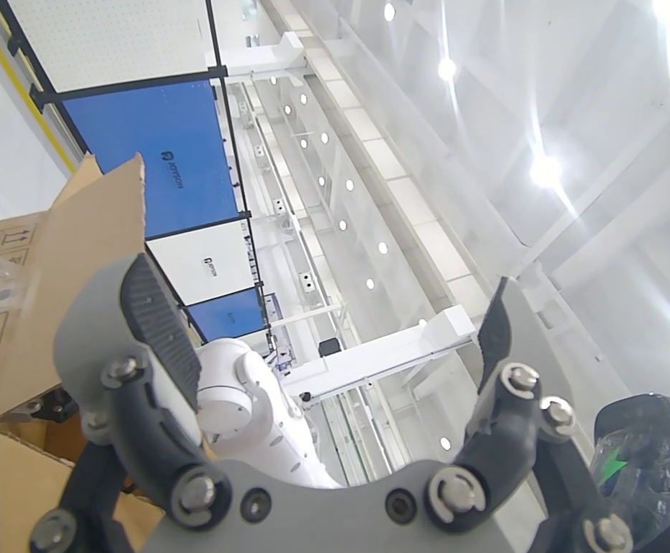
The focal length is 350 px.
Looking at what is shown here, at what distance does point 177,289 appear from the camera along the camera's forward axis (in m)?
4.00

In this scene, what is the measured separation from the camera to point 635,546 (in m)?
0.36

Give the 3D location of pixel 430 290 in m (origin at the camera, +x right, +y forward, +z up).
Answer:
(1.639, 5.942, -0.231)

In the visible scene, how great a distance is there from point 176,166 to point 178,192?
11.04 inches

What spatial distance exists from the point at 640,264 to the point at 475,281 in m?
2.27

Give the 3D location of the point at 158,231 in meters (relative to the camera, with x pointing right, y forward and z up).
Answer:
(-1.670, 3.199, 0.432)

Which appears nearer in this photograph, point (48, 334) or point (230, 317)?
point (48, 334)

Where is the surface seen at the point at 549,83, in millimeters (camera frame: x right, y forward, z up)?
(2446, 3763, 2206)

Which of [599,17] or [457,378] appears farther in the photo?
[457,378]

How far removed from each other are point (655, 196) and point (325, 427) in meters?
6.49

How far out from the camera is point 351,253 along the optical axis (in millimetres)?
7643

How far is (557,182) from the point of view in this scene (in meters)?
4.05

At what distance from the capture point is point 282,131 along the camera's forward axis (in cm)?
819.2

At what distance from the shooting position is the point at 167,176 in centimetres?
271.7

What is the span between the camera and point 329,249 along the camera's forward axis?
7709 millimetres

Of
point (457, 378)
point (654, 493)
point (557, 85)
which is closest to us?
point (654, 493)

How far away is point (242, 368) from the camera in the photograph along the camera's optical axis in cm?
43.5

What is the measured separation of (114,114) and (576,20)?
14.494 feet

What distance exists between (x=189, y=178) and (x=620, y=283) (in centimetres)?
453.6

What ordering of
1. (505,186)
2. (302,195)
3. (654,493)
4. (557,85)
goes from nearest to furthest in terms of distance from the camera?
(654,493) → (557,85) → (505,186) → (302,195)

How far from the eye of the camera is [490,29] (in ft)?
13.57

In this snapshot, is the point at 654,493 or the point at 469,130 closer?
the point at 654,493

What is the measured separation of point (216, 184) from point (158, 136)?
647 millimetres
